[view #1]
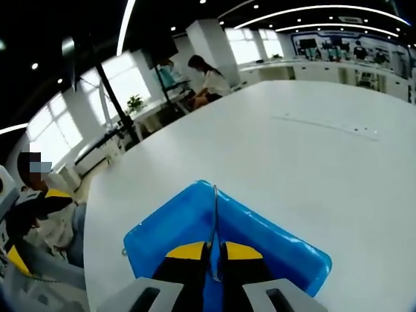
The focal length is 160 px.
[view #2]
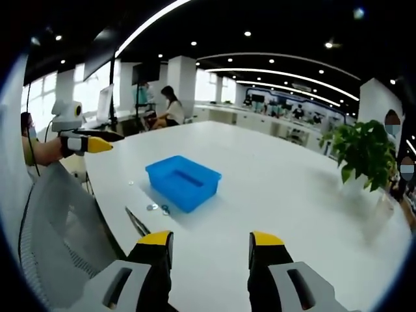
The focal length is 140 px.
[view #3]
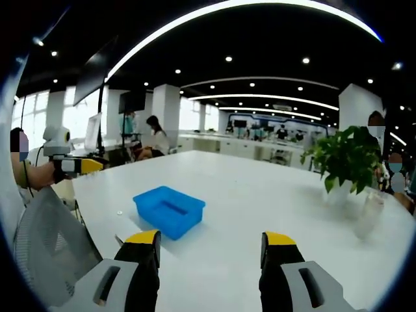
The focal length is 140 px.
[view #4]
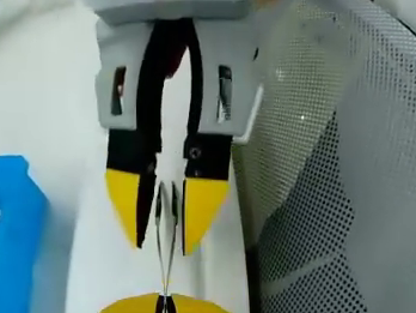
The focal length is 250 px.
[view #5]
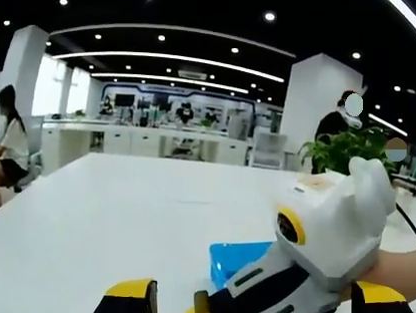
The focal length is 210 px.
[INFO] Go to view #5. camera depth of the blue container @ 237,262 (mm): 295
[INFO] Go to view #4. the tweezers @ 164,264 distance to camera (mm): 163
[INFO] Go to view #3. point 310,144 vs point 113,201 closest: point 113,201
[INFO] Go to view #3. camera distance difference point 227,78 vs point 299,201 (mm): 3009
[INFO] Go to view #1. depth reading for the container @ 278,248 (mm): 103
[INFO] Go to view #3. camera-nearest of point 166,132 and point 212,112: point 166,132
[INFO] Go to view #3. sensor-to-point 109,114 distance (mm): 3291
